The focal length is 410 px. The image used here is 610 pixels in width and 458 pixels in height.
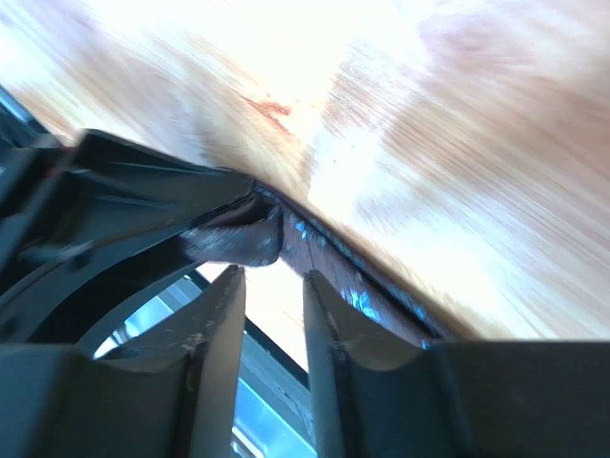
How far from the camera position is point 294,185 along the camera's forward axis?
176 millimetres

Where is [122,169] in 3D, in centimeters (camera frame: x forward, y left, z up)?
(18.4, 8.5, 2.8)

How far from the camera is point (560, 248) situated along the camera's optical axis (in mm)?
117

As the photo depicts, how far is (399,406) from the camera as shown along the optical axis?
0.148 ft

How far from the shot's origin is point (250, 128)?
171 mm

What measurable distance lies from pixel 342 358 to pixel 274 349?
272 mm

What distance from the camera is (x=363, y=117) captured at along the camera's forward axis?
0.131 meters

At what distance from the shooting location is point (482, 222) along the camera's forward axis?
0.418 ft

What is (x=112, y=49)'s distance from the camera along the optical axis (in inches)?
8.05

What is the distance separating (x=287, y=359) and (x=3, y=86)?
0.382m

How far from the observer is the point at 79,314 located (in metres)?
0.172

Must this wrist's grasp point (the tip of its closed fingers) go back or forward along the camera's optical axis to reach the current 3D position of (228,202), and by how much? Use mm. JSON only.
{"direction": "forward", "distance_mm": 29}

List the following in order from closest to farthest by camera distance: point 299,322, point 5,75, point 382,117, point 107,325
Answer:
point 382,117 → point 107,325 → point 299,322 → point 5,75

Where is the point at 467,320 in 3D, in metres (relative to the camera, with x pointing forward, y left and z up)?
(0.159, -0.061, -0.035)

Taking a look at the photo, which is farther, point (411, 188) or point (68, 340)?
point (68, 340)

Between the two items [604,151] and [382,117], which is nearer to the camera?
[604,151]

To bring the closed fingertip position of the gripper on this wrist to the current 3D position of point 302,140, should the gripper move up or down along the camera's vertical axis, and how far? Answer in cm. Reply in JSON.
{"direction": "up", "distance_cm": 5.0}

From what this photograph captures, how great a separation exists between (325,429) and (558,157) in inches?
3.26

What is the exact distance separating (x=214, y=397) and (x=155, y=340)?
0.019 meters

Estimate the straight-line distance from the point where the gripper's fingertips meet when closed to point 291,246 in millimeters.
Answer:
52

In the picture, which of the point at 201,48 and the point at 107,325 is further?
the point at 107,325

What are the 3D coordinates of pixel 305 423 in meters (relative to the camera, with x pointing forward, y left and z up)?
(0.373, 0.000, -0.177)

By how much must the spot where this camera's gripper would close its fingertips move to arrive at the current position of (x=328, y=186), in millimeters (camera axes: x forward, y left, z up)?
(13, -21, 33)

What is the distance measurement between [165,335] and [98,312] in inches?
4.44

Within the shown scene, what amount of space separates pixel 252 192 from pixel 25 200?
0.319ft

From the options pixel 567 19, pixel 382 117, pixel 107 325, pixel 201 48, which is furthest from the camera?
pixel 107 325

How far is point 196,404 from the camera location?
2.70 inches
